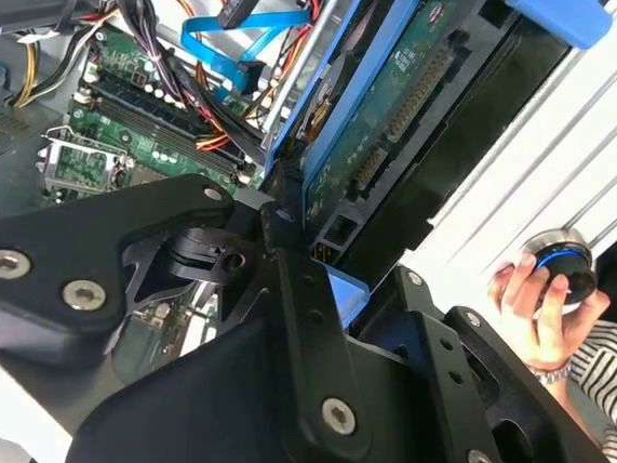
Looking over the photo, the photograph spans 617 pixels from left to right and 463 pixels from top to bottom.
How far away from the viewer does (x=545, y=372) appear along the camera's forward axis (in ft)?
1.563

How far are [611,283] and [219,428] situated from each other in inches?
31.34

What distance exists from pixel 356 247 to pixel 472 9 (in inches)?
2.53

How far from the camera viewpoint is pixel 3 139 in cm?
31.4

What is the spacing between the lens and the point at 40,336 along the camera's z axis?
59 millimetres

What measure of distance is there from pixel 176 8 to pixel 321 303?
1.093 feet

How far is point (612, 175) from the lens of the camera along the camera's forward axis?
0.422 metres

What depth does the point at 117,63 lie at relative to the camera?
347 millimetres

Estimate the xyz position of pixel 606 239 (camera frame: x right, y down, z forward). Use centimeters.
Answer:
(31.6, 0.9, 46.0)

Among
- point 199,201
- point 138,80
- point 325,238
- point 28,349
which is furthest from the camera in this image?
point 138,80

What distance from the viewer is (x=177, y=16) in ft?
1.111

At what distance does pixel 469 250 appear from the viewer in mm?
467

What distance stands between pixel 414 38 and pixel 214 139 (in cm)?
22.6

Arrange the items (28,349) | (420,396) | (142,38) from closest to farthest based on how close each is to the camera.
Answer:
1. (28,349)
2. (420,396)
3. (142,38)

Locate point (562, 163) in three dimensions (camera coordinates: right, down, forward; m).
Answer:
(0.244, -0.065, 0.416)

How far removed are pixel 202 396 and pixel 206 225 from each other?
0.158 ft

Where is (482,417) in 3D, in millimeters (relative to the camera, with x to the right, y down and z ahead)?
(31, 33, 77)

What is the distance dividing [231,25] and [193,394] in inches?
6.64

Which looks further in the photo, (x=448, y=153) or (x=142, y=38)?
(x=142, y=38)

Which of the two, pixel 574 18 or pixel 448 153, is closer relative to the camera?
pixel 574 18

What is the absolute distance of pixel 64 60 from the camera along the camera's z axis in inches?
13.53

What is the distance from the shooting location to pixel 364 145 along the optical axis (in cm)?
11.4

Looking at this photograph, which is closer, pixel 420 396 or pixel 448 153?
pixel 420 396
